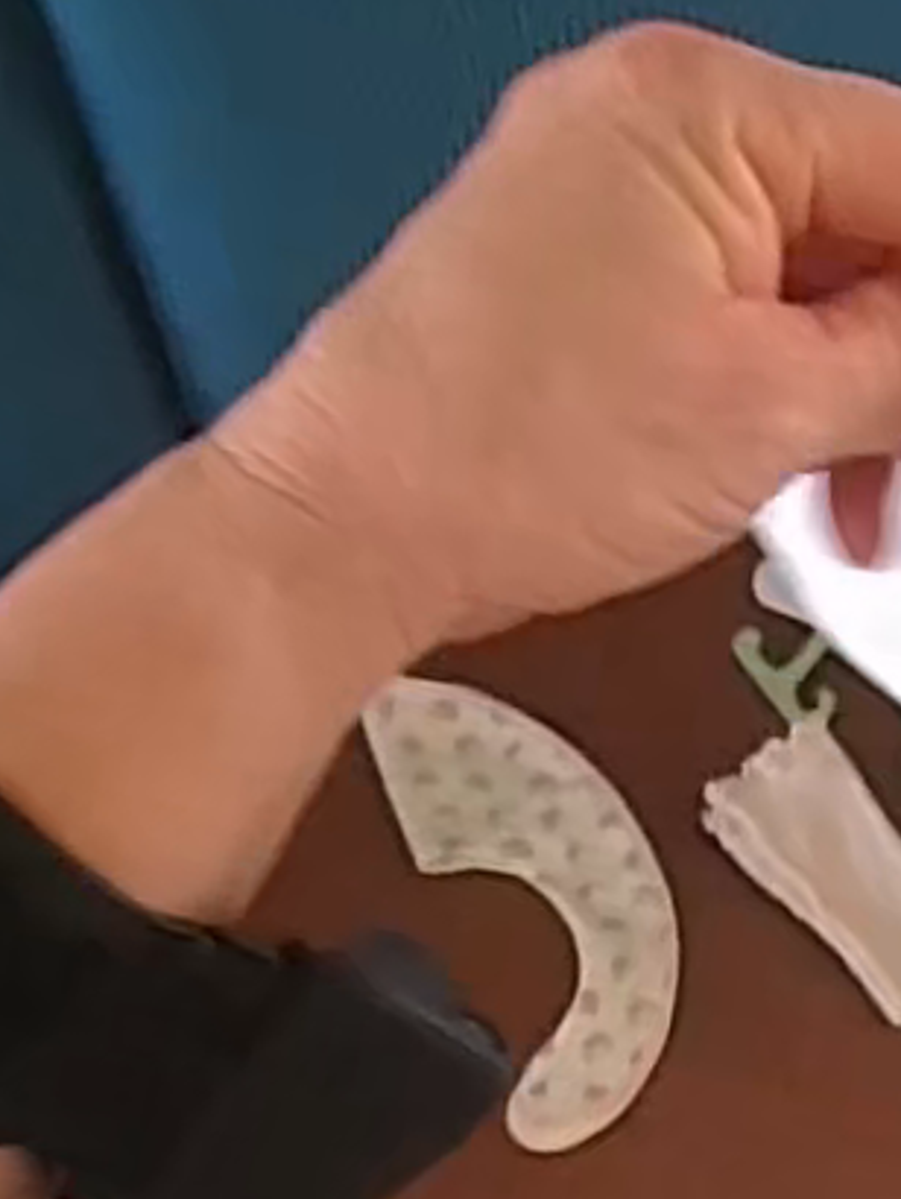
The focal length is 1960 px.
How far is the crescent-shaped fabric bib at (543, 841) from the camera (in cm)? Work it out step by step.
Opposite edges: (407, 677), (579, 1149)
Actual span ≈ 20.7 cm
Span in the image = √((579 − 407)² + (1149 − 677)²) = 502 px
Distance from the camera = focal length × actual span / span in the image = 1960 × 20.7 / 502 = 80.8 cm
